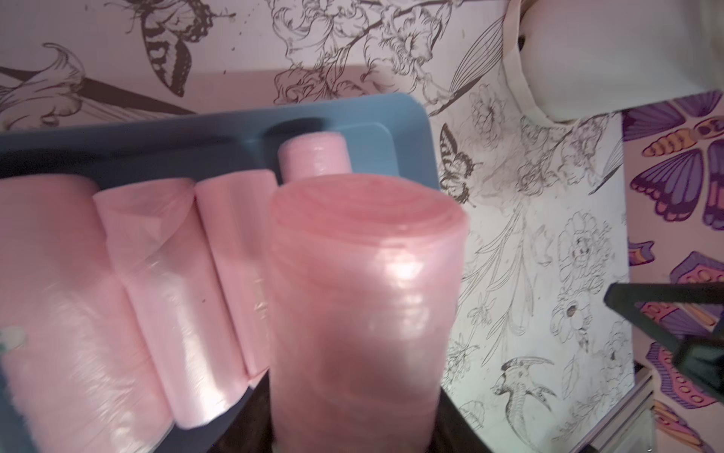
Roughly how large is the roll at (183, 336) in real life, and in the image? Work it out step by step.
Real size ≈ 12.3 cm
Edge pixels: (141, 182), (207, 422)
Size in the image = √((207 - 141)² + (422 - 182)²) = 249 px
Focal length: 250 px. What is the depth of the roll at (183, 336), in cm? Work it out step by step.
Depth = focal length × real size / size in the image = 250 × 12.3 / 249 = 12.3 cm
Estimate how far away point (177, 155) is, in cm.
16.2
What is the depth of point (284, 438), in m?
0.068
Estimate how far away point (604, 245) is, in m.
0.378
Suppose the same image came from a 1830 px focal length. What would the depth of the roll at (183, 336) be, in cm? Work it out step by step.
Depth = focal length × real size / size in the image = 1830 × 12.3 / 249 = 90.4 cm
